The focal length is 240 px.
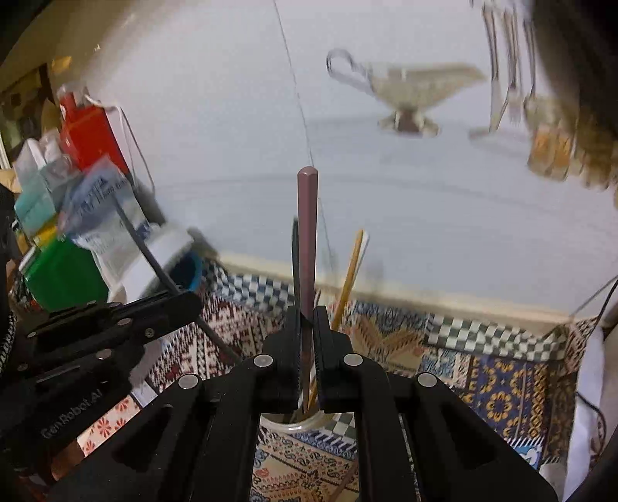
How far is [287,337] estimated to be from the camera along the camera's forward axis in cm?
10.1

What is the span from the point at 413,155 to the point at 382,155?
0.028 m

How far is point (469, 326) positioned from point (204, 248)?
1.582 feet

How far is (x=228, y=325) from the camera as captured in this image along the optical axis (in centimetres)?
36.5

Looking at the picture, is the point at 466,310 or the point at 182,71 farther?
the point at 466,310

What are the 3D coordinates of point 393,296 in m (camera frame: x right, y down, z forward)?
(0.123, 0.056, 0.302)

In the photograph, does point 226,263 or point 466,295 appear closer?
point 466,295

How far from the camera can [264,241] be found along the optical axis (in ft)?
1.171

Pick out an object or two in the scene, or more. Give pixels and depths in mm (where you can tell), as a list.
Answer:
- patterned cloth (498,386)
- mauve utensil handle (307,239): 96 mm
- yellow stick-like utensil (350,278): 184 mm
- clear glass jar (305,423)

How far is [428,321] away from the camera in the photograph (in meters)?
0.281

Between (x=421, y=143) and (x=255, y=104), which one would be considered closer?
(x=421, y=143)

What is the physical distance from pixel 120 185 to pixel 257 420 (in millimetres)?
433

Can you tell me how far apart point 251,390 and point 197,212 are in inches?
14.58

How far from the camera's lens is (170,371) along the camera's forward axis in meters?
0.312

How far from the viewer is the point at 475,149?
5.78 inches

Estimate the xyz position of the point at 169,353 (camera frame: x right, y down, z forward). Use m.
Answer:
(-0.228, 0.169, 0.338)

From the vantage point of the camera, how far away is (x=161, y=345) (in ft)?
1.149

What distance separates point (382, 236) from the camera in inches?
10.18
